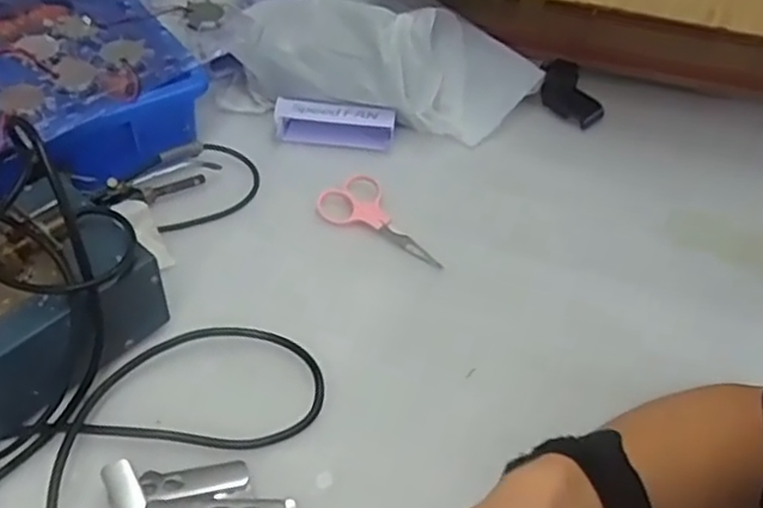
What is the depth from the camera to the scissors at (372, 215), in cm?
58.1
